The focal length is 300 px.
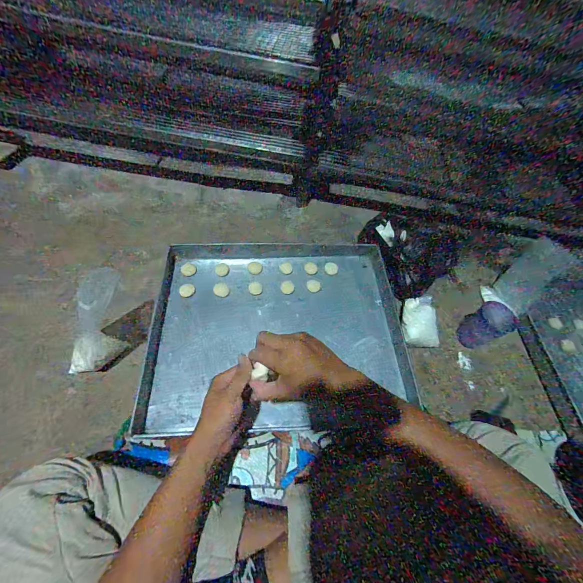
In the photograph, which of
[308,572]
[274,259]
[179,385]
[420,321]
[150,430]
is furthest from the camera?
[274,259]

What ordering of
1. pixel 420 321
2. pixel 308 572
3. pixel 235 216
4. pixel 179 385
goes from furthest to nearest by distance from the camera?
1. pixel 235 216
2. pixel 420 321
3. pixel 179 385
4. pixel 308 572

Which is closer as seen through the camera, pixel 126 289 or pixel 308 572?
pixel 308 572

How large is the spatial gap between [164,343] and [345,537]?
17.81 inches

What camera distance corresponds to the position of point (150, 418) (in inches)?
21.23

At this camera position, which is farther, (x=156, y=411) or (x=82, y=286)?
(x=82, y=286)

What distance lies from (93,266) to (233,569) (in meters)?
0.621

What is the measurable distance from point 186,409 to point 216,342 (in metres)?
0.143

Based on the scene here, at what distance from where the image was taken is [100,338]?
619 millimetres

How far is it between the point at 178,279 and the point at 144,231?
8.76 inches

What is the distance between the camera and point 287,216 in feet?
2.895

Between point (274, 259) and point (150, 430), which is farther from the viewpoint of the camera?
point (274, 259)

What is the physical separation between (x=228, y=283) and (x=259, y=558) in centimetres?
50.4

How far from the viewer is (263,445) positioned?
53.5 centimetres

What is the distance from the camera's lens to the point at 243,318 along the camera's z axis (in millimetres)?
675

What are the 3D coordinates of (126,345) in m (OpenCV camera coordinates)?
(-0.356, 0.116, 0.645)

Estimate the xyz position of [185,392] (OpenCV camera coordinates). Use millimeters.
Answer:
(-204, 195, 577)

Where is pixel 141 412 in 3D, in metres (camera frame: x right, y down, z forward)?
(-0.271, 0.218, 0.537)

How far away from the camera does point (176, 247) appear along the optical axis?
717 millimetres

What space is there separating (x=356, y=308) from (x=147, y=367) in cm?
46.2

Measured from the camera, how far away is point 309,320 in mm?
687

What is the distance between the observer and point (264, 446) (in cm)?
53.7

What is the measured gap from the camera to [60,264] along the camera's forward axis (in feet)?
2.046
